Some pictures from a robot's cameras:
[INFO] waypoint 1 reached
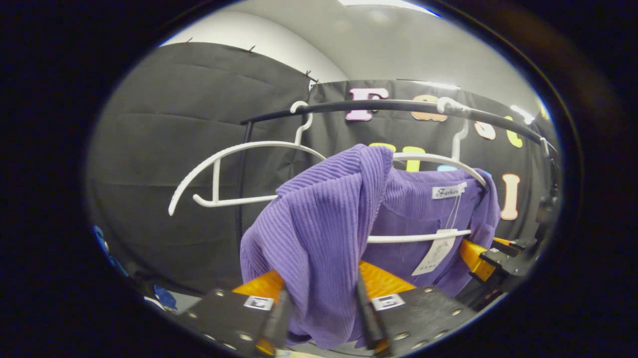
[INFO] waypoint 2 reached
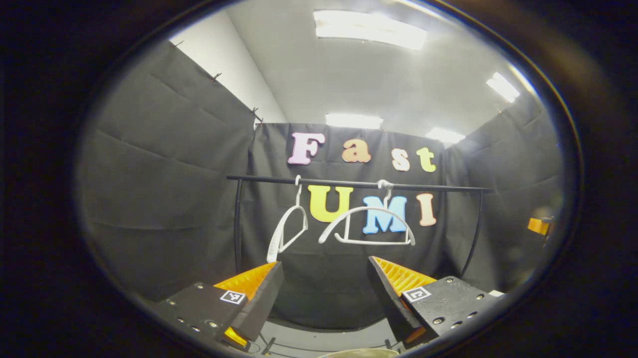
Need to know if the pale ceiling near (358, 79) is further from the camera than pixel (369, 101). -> No
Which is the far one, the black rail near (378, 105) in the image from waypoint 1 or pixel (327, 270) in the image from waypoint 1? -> The black rail near (378, 105) in the image from waypoint 1
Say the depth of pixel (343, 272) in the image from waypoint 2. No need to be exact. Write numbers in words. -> Nine hundred twenty-five millimetres
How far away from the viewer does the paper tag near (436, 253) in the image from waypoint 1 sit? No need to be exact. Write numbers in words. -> One hundred fifty-two millimetres
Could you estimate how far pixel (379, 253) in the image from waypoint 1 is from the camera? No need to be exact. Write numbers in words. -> One hundred sixty-one millimetres
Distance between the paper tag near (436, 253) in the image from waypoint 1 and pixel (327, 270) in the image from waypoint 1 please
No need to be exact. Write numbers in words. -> One hundred seventy-one millimetres
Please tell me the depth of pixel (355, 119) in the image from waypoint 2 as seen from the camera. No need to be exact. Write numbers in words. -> Three thousand one hundred seventy millimetres
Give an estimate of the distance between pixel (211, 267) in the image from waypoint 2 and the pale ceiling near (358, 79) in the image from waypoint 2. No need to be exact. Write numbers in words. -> Two thousand nine hundred eighty-eight millimetres
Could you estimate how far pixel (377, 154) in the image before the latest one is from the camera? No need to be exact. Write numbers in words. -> One hundred two millimetres
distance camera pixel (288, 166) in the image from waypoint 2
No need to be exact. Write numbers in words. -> One thousand two hundred thirty-seven millimetres
